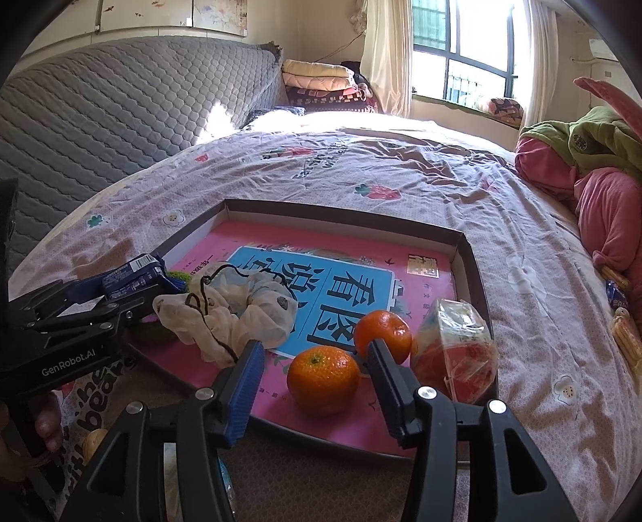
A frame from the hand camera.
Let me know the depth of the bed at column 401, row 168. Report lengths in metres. 0.498 metres
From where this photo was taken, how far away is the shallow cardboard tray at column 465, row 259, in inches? 8.6 inches
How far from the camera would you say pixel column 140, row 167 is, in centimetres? 62.8 centimetres
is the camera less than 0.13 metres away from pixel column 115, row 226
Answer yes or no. no
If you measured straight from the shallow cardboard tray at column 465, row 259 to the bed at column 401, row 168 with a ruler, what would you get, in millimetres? 345 millimetres
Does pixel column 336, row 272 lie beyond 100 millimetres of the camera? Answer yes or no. yes
